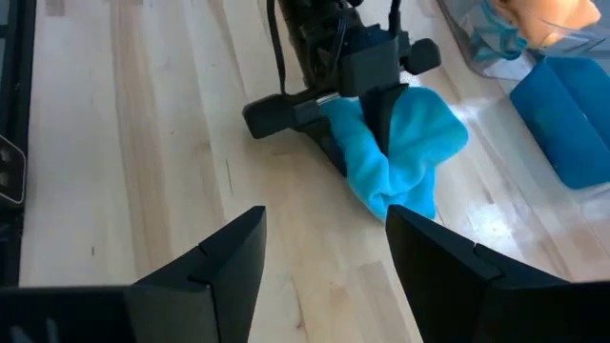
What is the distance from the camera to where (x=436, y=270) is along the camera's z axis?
75 millimetres

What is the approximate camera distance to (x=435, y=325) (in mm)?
76

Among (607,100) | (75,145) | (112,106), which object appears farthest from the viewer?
(607,100)

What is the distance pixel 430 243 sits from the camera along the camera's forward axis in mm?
77

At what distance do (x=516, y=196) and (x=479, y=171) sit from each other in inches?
2.16

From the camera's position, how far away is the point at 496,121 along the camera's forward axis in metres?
0.438

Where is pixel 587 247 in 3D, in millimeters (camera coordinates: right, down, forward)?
(350, 96, 378)

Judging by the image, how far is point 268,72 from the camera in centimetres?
35.4

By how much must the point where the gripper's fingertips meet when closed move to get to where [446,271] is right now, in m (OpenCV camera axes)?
(0.022, 0.005, -0.039)

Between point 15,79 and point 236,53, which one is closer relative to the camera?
point 15,79

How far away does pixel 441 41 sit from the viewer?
0.489 m

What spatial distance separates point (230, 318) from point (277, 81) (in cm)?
31.3

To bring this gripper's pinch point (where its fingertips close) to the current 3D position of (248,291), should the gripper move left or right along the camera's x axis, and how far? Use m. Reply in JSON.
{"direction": "left", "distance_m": 0.025}

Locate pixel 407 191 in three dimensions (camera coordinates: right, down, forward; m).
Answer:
(0.101, 0.021, 0.301)

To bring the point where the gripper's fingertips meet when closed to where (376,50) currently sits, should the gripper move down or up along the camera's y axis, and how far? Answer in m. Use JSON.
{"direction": "up", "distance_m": 0.101}

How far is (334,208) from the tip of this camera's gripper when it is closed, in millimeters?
194

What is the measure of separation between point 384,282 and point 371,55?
19.6 cm

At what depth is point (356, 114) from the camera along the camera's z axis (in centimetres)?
31.0

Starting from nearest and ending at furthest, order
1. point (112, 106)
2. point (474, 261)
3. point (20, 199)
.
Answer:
1. point (474, 261)
2. point (20, 199)
3. point (112, 106)

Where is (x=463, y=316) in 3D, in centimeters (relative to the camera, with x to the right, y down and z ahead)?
(3.4, 3.1, 6.5)

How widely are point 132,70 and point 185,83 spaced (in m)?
0.050

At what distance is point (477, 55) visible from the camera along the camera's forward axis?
1.561 ft

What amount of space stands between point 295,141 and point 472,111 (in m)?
0.272

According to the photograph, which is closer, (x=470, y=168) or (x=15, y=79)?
(x=15, y=79)

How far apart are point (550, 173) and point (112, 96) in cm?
53.9

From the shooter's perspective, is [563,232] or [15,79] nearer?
[15,79]

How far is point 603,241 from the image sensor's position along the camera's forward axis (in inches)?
15.38
